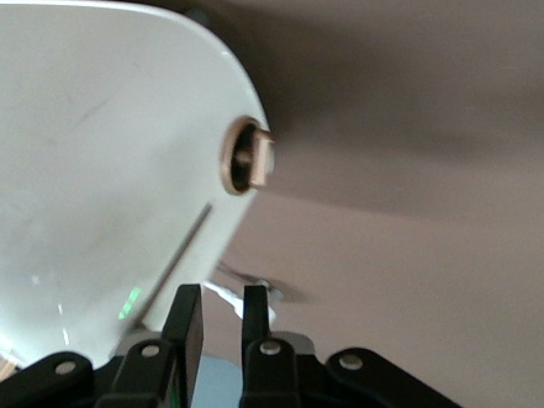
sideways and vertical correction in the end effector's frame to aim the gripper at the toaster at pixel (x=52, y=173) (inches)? 2.5 inches left, 1.5 inches up
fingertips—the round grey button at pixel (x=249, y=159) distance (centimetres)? 8.9 centimetres
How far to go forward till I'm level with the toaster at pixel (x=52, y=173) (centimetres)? 2.1 centimetres
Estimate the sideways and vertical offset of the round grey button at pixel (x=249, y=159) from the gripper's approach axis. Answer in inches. 0.3 inches right, 1.3 inches up
